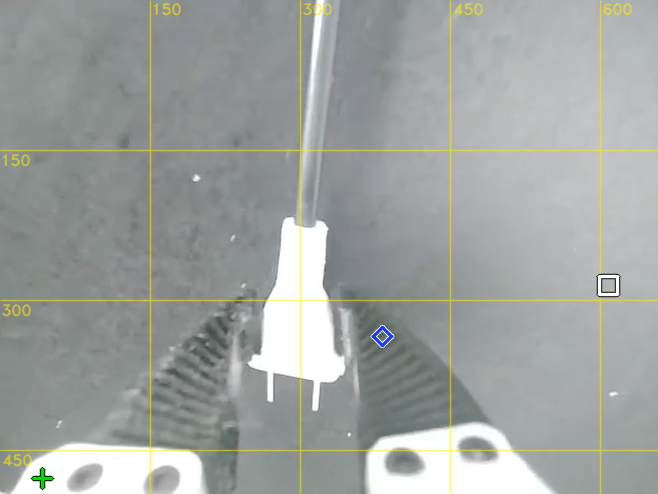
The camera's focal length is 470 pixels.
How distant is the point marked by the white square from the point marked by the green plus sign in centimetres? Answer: Around 14.0 cm.
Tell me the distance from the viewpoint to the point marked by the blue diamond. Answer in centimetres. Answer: I'd estimate 10.8 cm.
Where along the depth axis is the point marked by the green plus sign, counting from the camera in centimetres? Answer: That's 7.3 cm.
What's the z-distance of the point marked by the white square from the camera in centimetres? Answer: Estimated at 13.2 cm.
